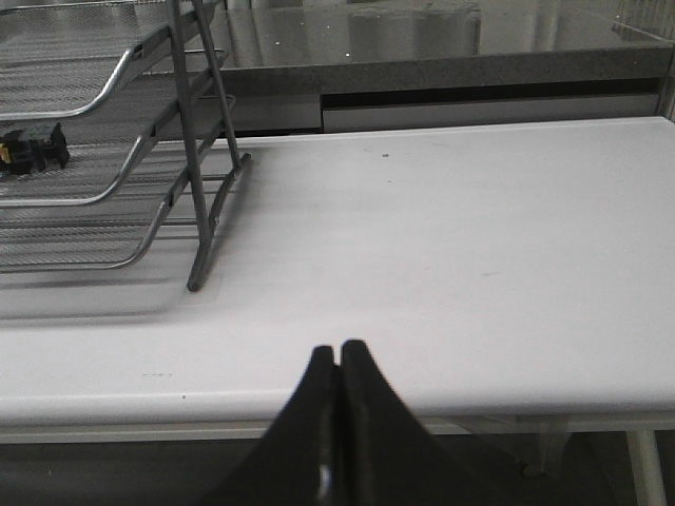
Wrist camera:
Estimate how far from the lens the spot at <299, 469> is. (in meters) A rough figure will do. 0.07
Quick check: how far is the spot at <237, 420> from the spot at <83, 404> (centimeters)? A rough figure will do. 10
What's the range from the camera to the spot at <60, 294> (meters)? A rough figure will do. 0.44
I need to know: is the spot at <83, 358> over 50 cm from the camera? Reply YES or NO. NO.
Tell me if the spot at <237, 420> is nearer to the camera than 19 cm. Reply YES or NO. NO.
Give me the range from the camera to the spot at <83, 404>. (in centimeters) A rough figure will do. 34
